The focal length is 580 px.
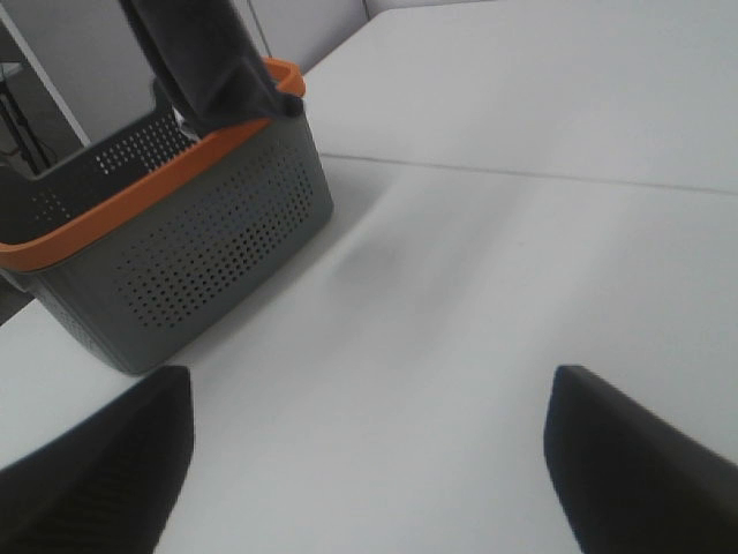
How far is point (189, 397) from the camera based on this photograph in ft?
0.387

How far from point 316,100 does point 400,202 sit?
427 millimetres

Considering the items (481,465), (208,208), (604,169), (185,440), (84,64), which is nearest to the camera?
(185,440)

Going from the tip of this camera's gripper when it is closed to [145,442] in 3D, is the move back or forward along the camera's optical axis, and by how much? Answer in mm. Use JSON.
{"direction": "back", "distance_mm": 24}

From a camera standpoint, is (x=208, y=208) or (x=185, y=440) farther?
(x=208, y=208)

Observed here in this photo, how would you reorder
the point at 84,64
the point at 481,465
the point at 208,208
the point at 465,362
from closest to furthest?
the point at 481,465, the point at 465,362, the point at 208,208, the point at 84,64

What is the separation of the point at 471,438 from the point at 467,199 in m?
0.336

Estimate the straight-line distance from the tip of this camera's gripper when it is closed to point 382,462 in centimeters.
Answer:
37.8

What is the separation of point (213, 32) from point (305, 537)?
407 mm

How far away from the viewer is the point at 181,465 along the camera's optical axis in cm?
11.4

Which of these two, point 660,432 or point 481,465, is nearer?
point 660,432

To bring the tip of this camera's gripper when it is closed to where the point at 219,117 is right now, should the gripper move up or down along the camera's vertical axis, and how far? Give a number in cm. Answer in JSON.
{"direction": "up", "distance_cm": 15.8}

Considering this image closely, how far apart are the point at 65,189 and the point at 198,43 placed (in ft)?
1.277

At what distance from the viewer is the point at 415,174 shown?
796 mm

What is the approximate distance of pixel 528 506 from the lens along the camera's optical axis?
416 mm

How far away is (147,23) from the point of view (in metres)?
0.479

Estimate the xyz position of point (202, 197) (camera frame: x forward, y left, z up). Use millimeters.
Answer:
(590, 170, 60)

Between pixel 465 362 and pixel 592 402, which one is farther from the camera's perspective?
pixel 465 362

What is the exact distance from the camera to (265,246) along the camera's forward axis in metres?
0.668

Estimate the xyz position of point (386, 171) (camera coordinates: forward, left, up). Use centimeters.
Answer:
(82.4, -2.6, 12.1)

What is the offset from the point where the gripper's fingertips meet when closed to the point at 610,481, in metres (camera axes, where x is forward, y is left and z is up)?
(-0.026, -0.039, -0.005)

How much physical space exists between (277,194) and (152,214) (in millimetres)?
146

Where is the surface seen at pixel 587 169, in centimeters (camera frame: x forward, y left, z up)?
(70.4, -26.6, 10.6)

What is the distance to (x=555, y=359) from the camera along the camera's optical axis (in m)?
0.507

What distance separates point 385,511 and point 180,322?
308 millimetres

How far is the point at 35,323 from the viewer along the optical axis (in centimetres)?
76.0

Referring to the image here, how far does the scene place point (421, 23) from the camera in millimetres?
1261
